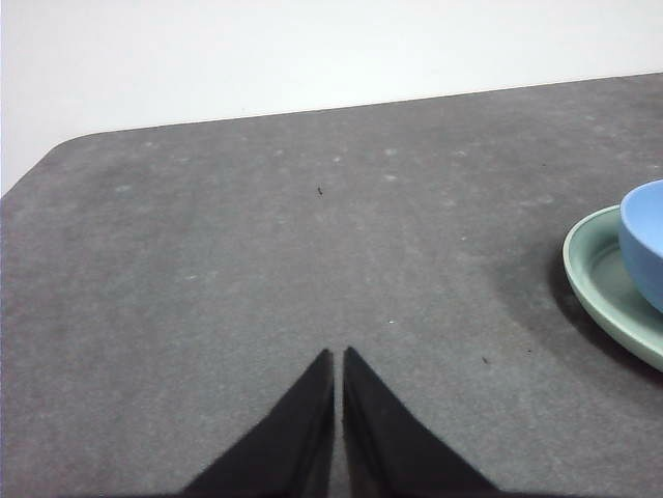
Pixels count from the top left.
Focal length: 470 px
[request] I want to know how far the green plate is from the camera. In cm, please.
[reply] 32.0 cm.
